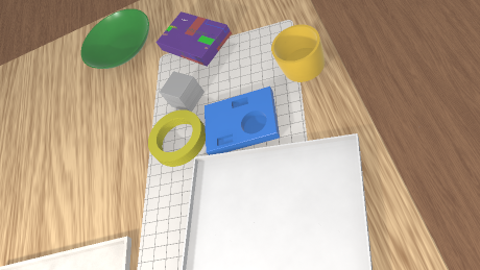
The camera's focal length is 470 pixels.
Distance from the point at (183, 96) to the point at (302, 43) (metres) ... 0.25
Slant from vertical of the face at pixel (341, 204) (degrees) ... 90
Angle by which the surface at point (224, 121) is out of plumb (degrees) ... 90
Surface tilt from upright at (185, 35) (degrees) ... 90
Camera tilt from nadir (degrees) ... 38
